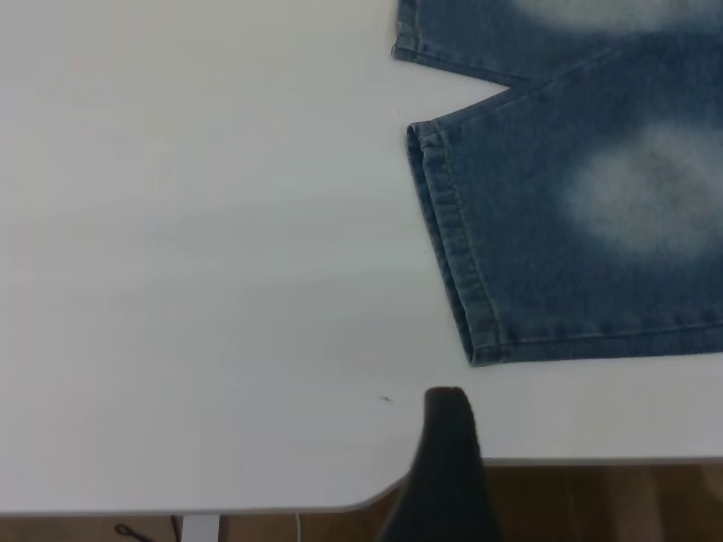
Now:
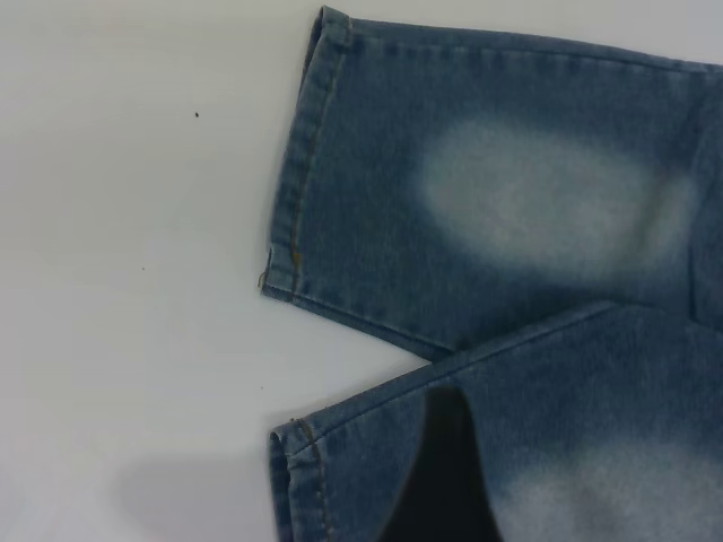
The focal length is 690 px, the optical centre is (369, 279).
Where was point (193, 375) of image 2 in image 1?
[357, 104]
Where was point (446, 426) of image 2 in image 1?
on the gripper
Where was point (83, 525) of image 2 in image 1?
[301, 186]
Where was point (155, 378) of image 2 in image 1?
[334, 107]
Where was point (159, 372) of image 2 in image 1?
[337, 104]
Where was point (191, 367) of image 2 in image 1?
[355, 100]
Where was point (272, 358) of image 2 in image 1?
[405, 91]
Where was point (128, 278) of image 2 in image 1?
[312, 57]
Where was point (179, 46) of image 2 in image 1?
out of view
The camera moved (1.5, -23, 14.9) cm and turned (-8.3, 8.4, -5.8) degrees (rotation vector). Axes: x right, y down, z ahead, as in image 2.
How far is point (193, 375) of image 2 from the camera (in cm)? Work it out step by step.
In image 1: (357, 104)
Lens distortion: small
With the camera's turn undone = (357, 104) rotated by (8.3, -8.4, 5.8) degrees = (276, -16)
Parallax in y = -16 - 375 = -391 px
Pixels from centre = -16 - 279 = -295 px
Depth = (focal length · move down - pixels from centre · move ahead) / parallax = (690 · (-23) - (-295) · 14.9) / (-391) = (-15870 - (-4395.5)) / (-391) = -11474.5 / (-391) = 29.3 cm
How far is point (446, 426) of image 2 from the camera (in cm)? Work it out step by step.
In image 1: it moves with the camera, so can't triangulate
Depth ≈ 11.3 cm
